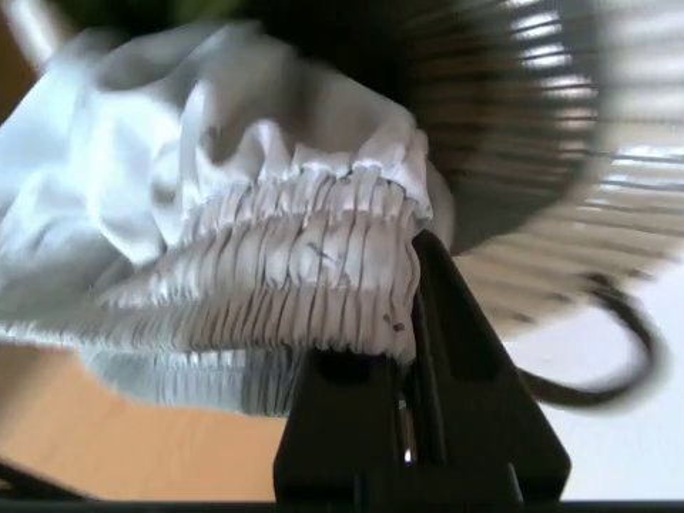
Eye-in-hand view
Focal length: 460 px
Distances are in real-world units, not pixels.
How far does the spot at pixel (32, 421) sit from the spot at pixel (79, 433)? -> 5.9 cm.
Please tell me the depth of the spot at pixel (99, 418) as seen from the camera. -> 63.5 cm.
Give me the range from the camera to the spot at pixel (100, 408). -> 63.2 cm.
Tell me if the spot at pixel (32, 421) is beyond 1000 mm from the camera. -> No.
